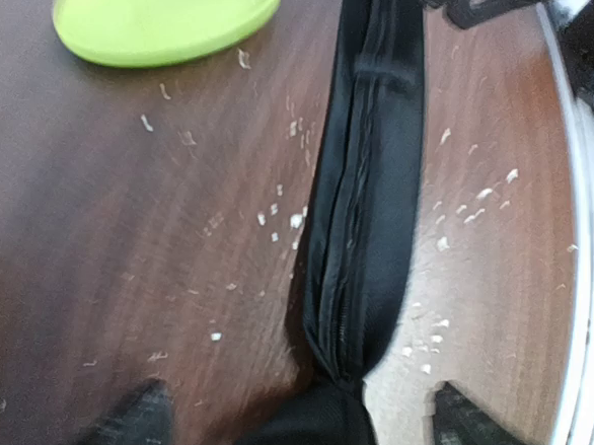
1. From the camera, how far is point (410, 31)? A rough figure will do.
About 0.21 meters.
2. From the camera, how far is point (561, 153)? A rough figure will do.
About 0.21 meters.
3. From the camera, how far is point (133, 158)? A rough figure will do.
About 0.15 meters.
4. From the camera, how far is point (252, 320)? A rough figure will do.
About 0.14 meters.
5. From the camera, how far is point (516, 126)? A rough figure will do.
About 0.20 meters.
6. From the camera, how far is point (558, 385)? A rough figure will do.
About 0.15 meters.
